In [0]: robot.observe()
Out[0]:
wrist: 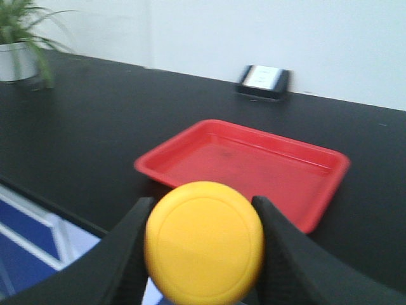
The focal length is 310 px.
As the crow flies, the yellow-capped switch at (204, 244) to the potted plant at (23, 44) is 49 inches.
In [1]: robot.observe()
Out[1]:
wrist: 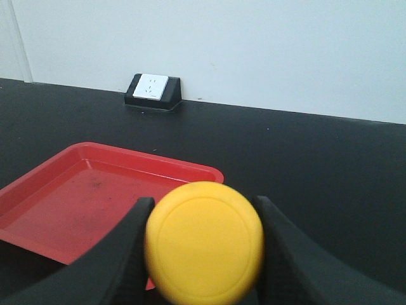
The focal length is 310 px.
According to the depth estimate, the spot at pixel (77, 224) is 19 inches from the camera.
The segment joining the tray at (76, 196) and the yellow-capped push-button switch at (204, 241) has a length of 20 inches.
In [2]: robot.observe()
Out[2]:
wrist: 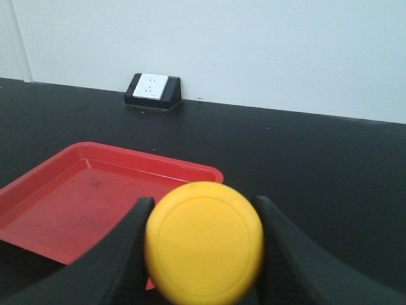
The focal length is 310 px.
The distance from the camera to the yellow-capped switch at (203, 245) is 4 inches.
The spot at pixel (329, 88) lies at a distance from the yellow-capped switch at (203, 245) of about 32 inches.
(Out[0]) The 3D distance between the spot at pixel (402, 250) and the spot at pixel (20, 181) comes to 26 inches.
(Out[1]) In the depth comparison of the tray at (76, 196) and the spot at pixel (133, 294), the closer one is the spot at pixel (133, 294).
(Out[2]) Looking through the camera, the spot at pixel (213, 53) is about 34 inches away.
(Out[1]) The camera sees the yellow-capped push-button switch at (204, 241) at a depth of 4 inches.
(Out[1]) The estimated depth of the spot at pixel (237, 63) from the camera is 34 inches.
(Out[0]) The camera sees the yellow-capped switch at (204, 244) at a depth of 4 inches.
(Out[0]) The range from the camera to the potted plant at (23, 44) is 44 inches.
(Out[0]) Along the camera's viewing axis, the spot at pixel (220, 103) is 37 inches out.
